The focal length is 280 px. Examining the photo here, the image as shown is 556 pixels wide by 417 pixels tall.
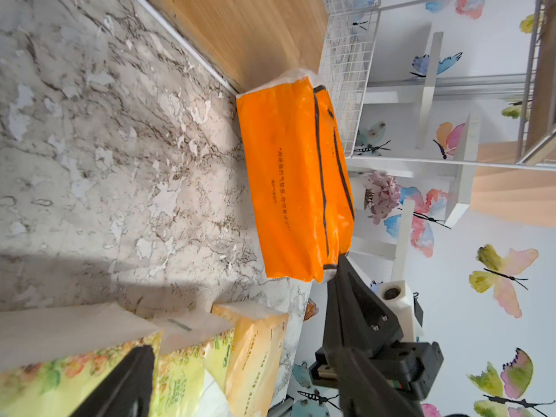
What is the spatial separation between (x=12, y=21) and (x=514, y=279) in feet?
2.43

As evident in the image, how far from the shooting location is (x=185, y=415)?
0.18 metres

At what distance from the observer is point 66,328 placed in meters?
0.12

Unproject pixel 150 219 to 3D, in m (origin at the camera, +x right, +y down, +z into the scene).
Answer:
(-0.091, 0.007, 0.189)

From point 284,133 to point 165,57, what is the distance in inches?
3.88

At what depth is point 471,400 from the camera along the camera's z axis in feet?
1.78

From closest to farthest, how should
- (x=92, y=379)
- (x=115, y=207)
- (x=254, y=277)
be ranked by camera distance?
(x=92, y=379), (x=115, y=207), (x=254, y=277)

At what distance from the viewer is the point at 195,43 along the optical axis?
192 mm

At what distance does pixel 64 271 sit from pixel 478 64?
821 mm

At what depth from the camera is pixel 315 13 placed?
1.189 feet

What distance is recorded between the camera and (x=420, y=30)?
612mm

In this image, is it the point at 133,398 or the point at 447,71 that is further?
the point at 447,71

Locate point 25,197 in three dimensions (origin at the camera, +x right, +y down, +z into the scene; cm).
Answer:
(-12.0, -0.5, 11.8)

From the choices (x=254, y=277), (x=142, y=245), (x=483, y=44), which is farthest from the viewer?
(x=483, y=44)

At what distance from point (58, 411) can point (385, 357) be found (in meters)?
0.20

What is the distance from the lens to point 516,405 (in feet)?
1.71

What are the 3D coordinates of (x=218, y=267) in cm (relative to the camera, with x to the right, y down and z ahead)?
(-6.1, 5.6, 27.9)

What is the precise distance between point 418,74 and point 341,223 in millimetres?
612

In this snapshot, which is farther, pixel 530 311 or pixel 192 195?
pixel 530 311

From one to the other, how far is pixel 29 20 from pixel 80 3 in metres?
0.03

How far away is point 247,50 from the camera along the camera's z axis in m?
0.24

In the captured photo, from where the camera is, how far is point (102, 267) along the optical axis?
0.527 ft

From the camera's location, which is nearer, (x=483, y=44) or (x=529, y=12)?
(x=529, y=12)
